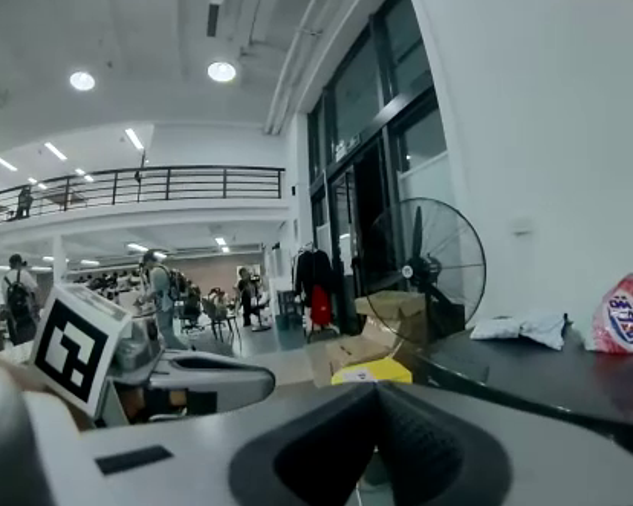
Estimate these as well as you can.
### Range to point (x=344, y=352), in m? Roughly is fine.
About 1.6m

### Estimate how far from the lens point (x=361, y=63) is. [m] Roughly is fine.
About 3.0m

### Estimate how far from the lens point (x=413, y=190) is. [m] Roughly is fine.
About 2.0m

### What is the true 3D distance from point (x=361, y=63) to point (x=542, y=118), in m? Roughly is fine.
About 3.3m

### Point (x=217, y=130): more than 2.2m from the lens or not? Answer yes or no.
Yes

